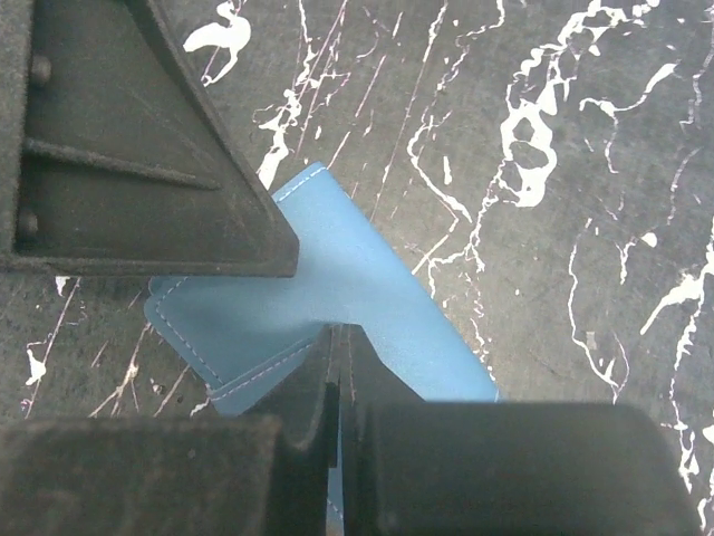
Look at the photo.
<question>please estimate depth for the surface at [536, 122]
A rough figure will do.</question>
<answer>0.20 metres</answer>
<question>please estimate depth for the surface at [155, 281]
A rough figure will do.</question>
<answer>0.16 metres</answer>
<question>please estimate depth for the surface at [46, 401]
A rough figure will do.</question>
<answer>0.16 metres</answer>
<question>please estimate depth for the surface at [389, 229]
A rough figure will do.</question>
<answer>0.18 metres</answer>
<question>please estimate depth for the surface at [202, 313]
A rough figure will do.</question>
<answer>0.15 metres</answer>
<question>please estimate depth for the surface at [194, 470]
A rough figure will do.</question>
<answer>0.03 metres</answer>
